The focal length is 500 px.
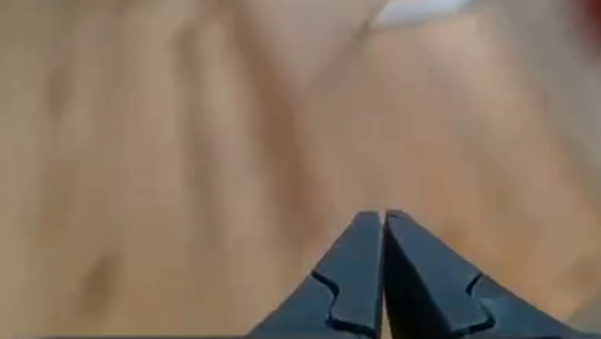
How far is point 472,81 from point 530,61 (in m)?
0.057

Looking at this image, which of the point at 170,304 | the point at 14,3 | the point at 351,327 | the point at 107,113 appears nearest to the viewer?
the point at 351,327

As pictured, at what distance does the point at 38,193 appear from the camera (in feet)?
1.195

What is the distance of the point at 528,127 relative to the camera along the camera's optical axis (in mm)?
367

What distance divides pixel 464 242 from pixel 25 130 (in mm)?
338

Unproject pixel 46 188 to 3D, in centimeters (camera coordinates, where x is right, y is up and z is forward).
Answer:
(-18.0, -1.3, 36.6)

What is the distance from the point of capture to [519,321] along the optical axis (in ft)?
0.197

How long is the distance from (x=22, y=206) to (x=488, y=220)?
322 millimetres

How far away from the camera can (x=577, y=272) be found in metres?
0.304

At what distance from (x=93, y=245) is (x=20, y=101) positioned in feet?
0.506

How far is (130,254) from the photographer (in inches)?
13.17

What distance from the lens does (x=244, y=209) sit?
0.347 m

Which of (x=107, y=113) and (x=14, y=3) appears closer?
(x=107, y=113)

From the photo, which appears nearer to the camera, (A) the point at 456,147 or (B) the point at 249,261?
(B) the point at 249,261

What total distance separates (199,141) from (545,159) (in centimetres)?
25.8

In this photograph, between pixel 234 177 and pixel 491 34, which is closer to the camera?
pixel 234 177

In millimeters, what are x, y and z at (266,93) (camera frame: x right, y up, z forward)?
(-27, 61, 402)

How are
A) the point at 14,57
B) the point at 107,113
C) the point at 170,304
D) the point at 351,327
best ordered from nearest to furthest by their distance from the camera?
the point at 351,327 → the point at 170,304 → the point at 107,113 → the point at 14,57

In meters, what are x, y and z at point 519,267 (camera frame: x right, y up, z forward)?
(0.140, -0.063, 0.309)

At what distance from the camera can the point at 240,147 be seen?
14.74 inches

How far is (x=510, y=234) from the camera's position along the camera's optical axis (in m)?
0.322

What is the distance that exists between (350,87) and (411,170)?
9.0cm

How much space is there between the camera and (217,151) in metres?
0.374
